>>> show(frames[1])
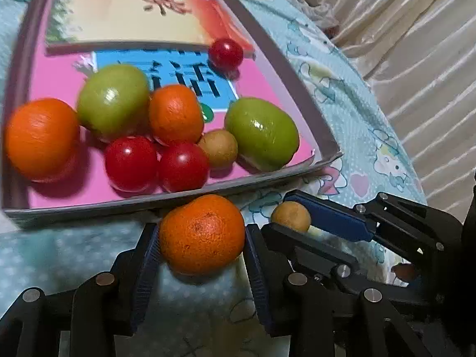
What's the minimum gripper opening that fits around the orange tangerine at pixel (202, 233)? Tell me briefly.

I'd put it at 4.0cm.

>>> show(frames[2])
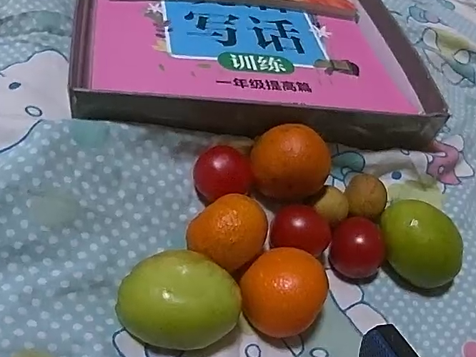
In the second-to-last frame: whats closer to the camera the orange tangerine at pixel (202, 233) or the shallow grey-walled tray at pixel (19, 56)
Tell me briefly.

The nearer one is the orange tangerine.

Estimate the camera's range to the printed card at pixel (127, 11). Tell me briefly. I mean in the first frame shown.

It's 19.9cm away.

